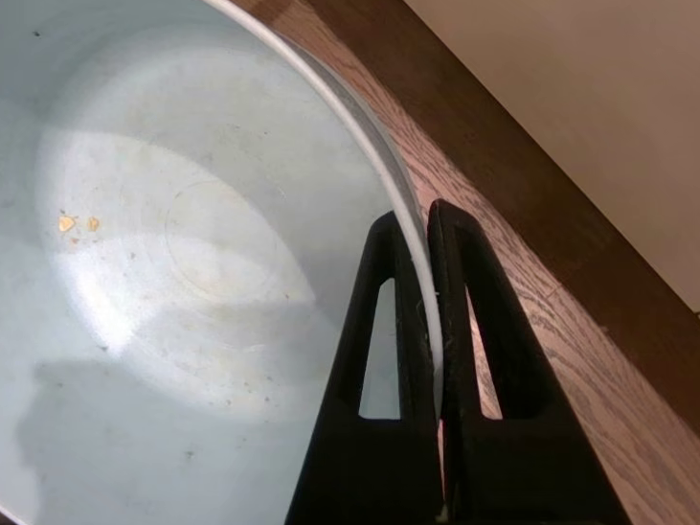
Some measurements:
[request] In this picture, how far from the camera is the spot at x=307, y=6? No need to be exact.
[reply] 76 centimetres
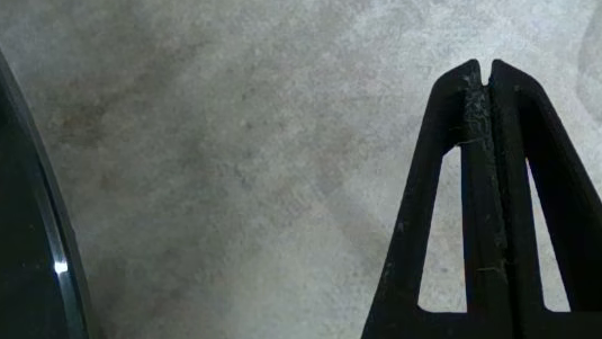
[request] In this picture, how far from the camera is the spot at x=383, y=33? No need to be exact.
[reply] 75 centimetres
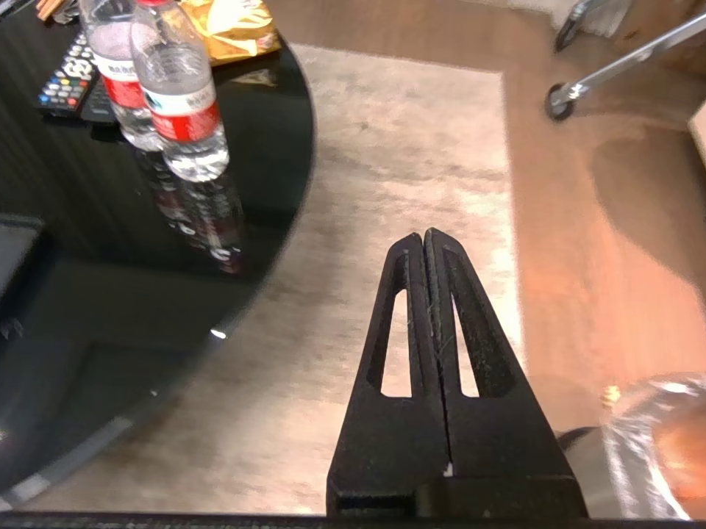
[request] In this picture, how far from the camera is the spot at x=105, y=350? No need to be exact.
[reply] 43 centimetres
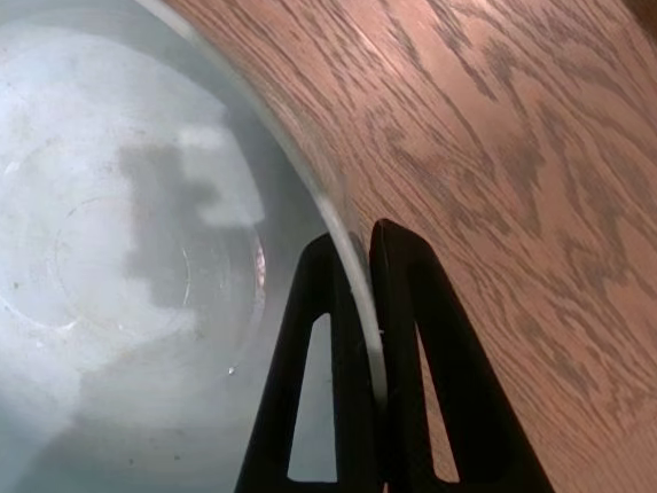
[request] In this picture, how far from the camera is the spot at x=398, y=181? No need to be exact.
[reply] 60 centimetres
